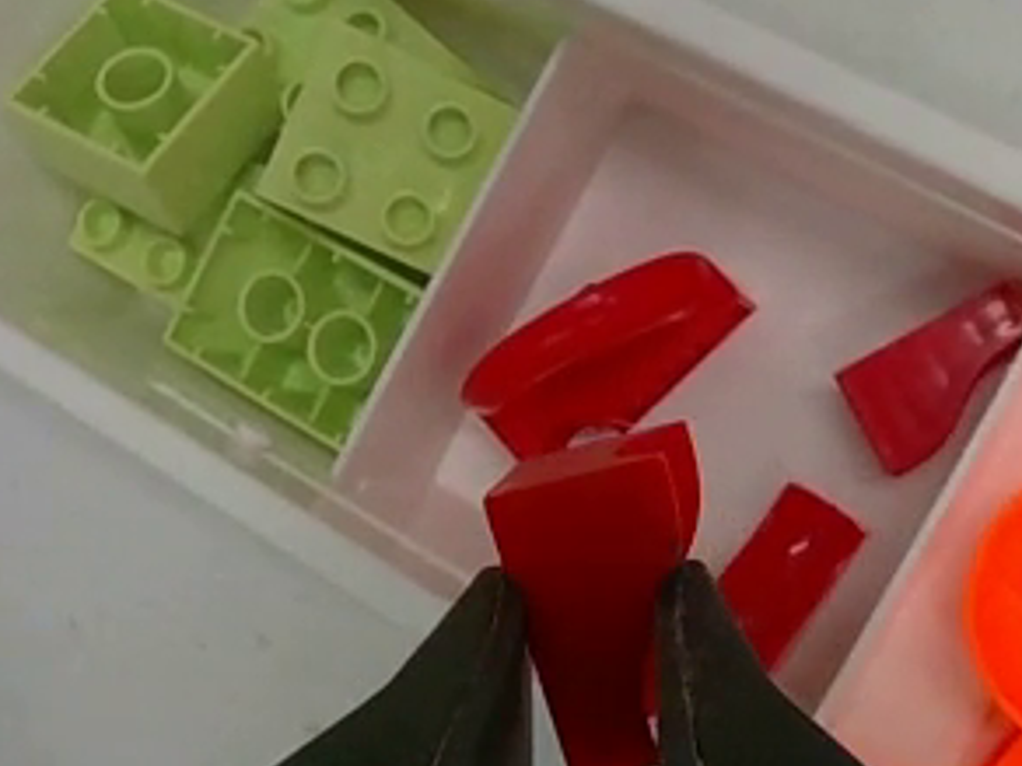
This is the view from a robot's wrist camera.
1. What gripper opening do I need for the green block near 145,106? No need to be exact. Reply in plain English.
A grasp on the green block near 145,106 requires a jaw opening of about 4 centimeters.
